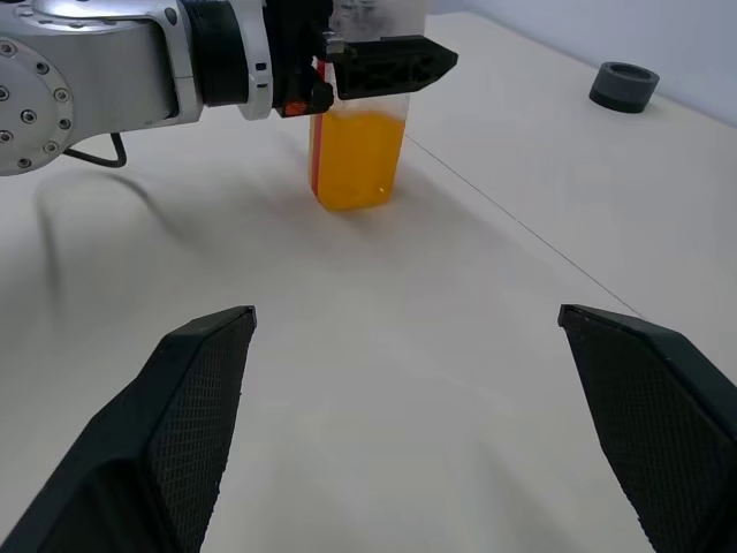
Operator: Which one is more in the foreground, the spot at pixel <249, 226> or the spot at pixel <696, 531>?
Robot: the spot at pixel <696, 531>
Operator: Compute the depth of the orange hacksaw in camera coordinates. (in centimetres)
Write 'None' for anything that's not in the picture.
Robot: None
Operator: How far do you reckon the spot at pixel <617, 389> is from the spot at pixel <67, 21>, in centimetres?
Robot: 23.6 centimetres
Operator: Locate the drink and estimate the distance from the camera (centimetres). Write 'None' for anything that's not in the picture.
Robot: <358, 156>, 29.0 centimetres
